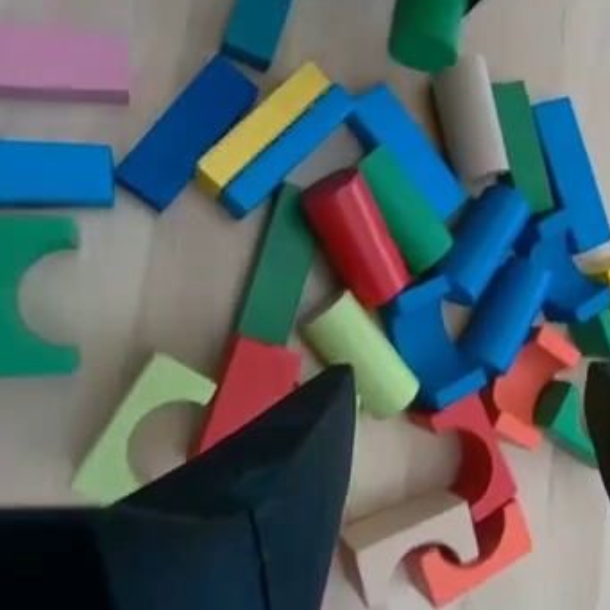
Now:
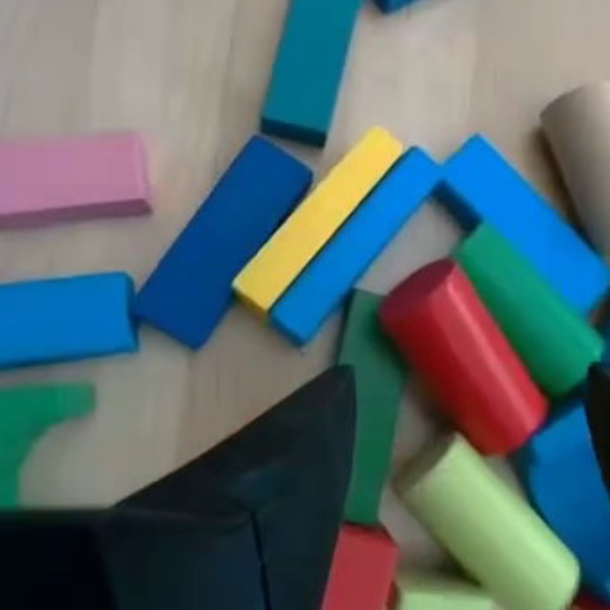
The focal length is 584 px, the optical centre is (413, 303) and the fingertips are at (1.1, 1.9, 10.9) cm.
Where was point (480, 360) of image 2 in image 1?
[370, 243]
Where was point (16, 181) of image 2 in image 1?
[28, 61]
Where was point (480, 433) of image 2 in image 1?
[363, 291]
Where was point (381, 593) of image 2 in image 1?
[285, 389]
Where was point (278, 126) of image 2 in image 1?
[236, 50]
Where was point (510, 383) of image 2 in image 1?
[389, 261]
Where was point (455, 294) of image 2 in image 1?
[358, 195]
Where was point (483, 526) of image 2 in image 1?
[358, 351]
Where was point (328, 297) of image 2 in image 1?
[266, 185]
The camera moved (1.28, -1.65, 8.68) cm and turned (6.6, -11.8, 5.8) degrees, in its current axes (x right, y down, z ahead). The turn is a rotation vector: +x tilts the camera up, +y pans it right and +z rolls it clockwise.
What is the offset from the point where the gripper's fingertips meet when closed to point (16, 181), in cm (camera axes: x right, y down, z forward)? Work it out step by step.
Same point in image 1: (28, 61)
Lens distortion: small
Corrected for the turn = (28, 61) rotated by (-6.6, 11.8, -5.8) degrees = (176, 186)
Parallax in x = 176 - 16 = 160 px
Pixels from centre = 176 - 413 = -237 px
Depth = (focal length * move right - pixels from centre * move ahead) / parallax = (584 * 1.28 - (-237) * 8.68) / 160 = (747.52 - (-2057.16)) / 160 = 2804.68 / 160 = 17.5 cm
Right of the camera = (x - centre x) * depth / focal length = (16 - 413) * 17.5 / 584 = -11.9 cm
Down from the camera = (y - centre y) * depth / focal length = (181 - 303) * 17.5 / 584 = -3.7 cm
Offset = (right, down, depth) - fingertips = (-11.9, -3.7, 17.5) - (1.1, 1.9, 10.9) = (-13.0, -5.6, 6.6) cm
Between the fingers? no
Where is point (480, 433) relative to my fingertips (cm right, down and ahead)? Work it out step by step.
Same point in image 1: (363, 291)
Lens distortion: small
Corrected for the turn = (363, 291) rotated by (-6.6, 11.8, -5.8) degrees = (486, 358)
Parallax in y = 358 - 433 = -75 px
Pixels from centre = 358 - 303 = 55 px
Depth = (focal length * move down - pixels from centre * move ahead) / parallax = (584 * (-1.65) - 55 * 8.68) / (-75) = (-963.6 - 477.4) / (-75) = -1441 / (-75) = 19.2 cm
Right of the camera = (x - centre x) * depth / focal length = (480 - 413) * 19.2 / 584 = 2.2 cm
Down from the camera = (y - centre y) * depth / focal length = (433 - 303) * 19.2 / 584 = 4.3 cm
Offset = (right, down, depth) - fingertips = (2.2, 4.3, 19.2) - (1.1, 1.9, 10.9) = (1.1, 2.4, 8.3) cm
Between the fingers? no
